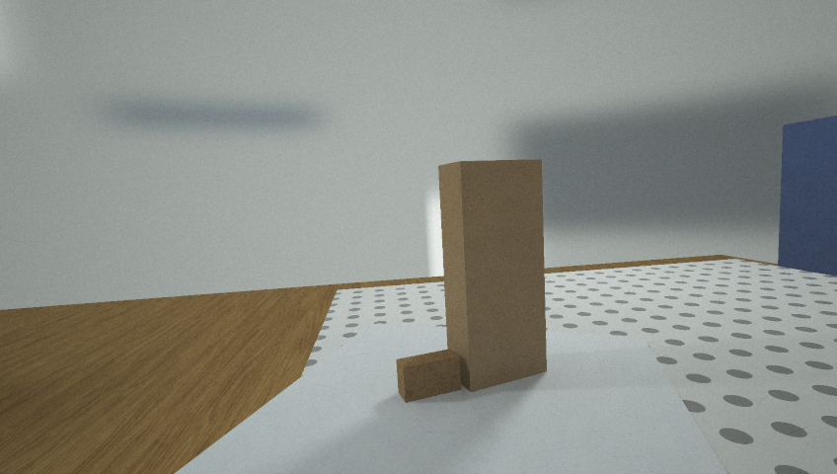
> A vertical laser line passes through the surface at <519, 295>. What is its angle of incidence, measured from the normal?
90°.
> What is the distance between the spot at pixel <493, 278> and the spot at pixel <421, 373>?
5.2 in.
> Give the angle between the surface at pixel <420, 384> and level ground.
90°.
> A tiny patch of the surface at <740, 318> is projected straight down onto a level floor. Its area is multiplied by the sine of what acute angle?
90°.
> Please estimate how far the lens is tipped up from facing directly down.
84°.
